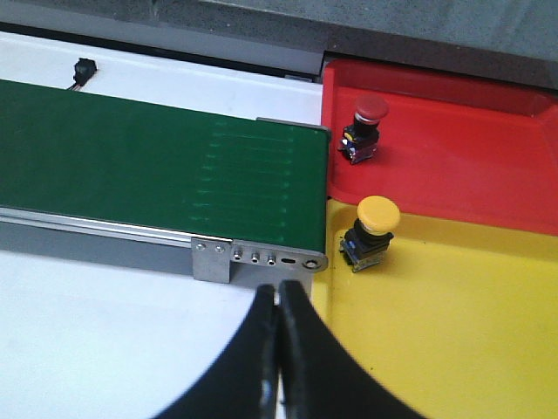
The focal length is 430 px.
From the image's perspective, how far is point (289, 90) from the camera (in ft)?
1.94

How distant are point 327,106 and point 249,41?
14.6 centimetres

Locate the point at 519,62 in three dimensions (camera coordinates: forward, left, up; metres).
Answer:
(0.537, -0.301, 0.170)

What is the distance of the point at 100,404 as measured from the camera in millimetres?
327

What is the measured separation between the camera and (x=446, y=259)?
0.44 metres

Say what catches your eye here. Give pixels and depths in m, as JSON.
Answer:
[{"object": "yellow tray", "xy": [453, 350], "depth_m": 0.381}, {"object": "small red button", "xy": [366, 127], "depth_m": 0.472}]

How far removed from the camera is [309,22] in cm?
53.2

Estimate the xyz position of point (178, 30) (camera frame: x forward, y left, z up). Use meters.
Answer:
(0.578, 0.131, 0.225)

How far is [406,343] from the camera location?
1.249 ft

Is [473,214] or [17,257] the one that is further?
[473,214]

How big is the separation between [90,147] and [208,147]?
0.349 feet

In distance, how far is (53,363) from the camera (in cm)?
34.1

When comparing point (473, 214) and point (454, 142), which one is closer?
point (473, 214)

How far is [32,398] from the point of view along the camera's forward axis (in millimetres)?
324

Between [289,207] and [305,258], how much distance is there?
0.05 meters

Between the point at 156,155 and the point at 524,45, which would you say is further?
the point at 524,45

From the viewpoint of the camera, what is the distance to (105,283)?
0.39m

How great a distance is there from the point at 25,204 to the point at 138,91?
25.3 centimetres
